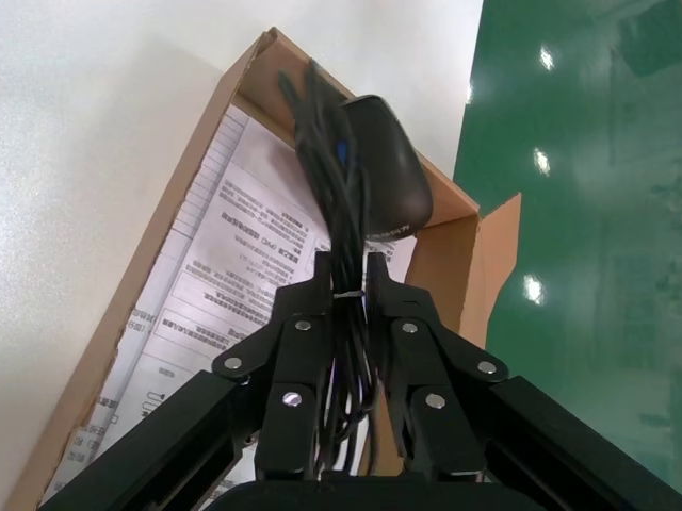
What is the depth value of point (x=330, y=53) (centimetres)? Answer in JSON. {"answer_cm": 31.0}
distance from camera to the printed sheet seen at (x=231, y=256) (centimetres)? Answer in JSON. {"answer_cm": 24.4}
Point (x=195, y=26) or point (x=325, y=491): which one is nearer the camera? Answer in JSON. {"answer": "point (x=325, y=491)"}
camera to point (x=293, y=333) distance pls
I need it in centimetres. Answer in JSON. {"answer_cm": 10.9}
Which is closer to the camera if you compare the mouse seen at (x=387, y=165) and point (x=143, y=410)? Answer in JSON. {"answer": "point (x=143, y=410)"}
